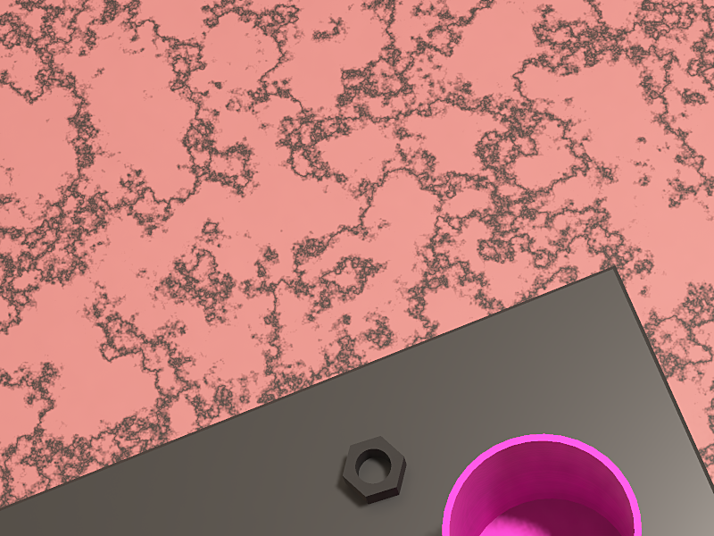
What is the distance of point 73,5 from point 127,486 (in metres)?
1.166

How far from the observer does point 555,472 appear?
1126 mm

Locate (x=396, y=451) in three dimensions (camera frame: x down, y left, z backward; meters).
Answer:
(0.084, -0.018, -1.174)

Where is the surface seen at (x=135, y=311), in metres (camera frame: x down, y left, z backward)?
(0.037, 0.190, -2.192)

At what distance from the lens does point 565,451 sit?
1.092 metres

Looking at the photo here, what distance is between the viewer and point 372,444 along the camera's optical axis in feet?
3.859

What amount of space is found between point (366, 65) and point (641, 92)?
0.242m

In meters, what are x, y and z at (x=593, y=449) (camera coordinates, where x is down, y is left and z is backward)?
(0.077, -0.100, -1.079)

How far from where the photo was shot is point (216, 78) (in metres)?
2.262

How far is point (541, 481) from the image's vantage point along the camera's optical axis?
44.94 inches

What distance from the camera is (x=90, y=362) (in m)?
2.180

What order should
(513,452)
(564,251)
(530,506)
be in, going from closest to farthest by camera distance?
(513,452)
(530,506)
(564,251)

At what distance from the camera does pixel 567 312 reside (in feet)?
3.946

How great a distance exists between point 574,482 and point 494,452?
6.6 centimetres

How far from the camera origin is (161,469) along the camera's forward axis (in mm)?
1198

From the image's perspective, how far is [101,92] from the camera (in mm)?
2269

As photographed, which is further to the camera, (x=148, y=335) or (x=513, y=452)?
(x=148, y=335)

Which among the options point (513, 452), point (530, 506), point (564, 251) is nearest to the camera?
point (513, 452)

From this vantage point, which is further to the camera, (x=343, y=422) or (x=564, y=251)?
(x=564, y=251)

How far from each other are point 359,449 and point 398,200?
3.397ft

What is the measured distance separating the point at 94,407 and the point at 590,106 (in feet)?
1.637

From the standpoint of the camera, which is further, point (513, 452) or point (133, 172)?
point (133, 172)

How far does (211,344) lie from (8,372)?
0.580ft
